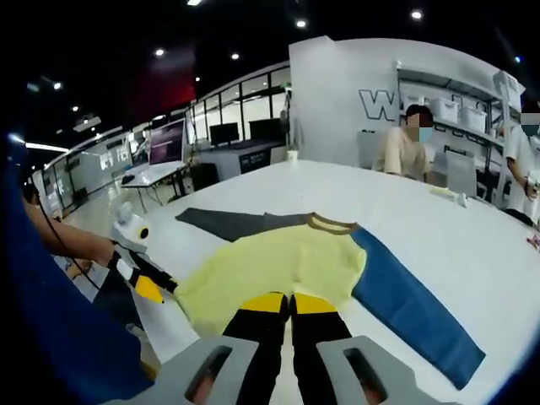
[request] If I drew a straight line from the garment @ (278,261) to pixel (277,99), how long would it be?
Options: 375 centimeters | 120 centimeters | 663 centimeters | 212 centimeters
[reply] 375 centimeters
[request] The garment @ (278,261) is how far from the camera?
Options: 36 centimeters | 11 centimeters | 20 centimeters | 63 centimeters
[reply] 36 centimeters
[request] At what distance from the camera does pixel (257,114) appear?
Options: 191 centimeters | 101 centimeters | 361 centimeters
[reply] 361 centimeters
[request] farther from camera: pixel (411,153) or pixel (304,120)?
Options: pixel (304,120) | pixel (411,153)
[reply] pixel (304,120)
